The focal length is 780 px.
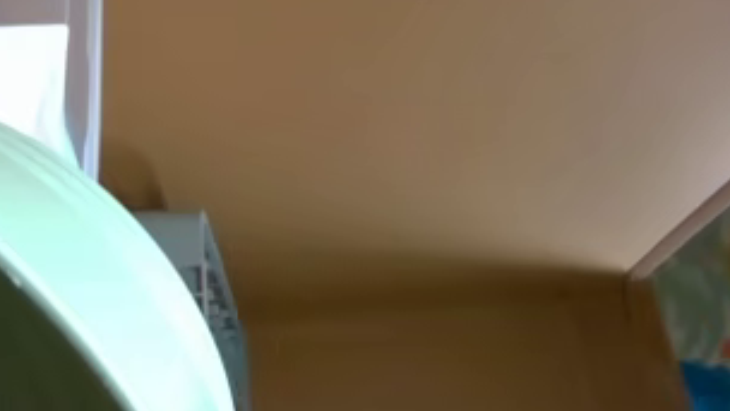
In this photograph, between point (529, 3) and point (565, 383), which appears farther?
point (565, 383)

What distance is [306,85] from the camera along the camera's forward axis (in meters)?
0.716

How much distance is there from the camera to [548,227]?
1.057 meters

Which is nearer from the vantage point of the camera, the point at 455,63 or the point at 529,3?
the point at 529,3

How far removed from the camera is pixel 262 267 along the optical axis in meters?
1.094

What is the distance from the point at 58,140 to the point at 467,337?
105.4cm

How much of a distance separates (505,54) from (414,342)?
68.7 centimetres

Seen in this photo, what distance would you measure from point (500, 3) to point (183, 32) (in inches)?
10.13

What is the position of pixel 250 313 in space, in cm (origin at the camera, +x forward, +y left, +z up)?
(125.7, 18.8, -17.6)

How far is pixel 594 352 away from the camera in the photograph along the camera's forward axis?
1.283 meters

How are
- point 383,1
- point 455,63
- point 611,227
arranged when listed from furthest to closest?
1. point 611,227
2. point 455,63
3. point 383,1

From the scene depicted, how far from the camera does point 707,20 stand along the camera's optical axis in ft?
2.325

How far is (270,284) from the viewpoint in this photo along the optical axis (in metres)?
1.155

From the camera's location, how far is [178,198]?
0.880m

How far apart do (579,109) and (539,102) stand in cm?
4.9

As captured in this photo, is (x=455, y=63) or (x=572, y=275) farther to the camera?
(x=572, y=275)

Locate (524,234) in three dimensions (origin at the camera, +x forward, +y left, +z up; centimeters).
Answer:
(107.4, -20.4, -3.8)

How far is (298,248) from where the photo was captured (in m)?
1.046

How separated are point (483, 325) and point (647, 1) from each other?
0.734 metres

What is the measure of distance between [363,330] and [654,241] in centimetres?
45.8

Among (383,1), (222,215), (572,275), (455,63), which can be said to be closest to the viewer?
(383,1)

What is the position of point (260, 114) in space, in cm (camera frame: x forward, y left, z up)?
(75.0, 10.3, 8.8)

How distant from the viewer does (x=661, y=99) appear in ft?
2.665
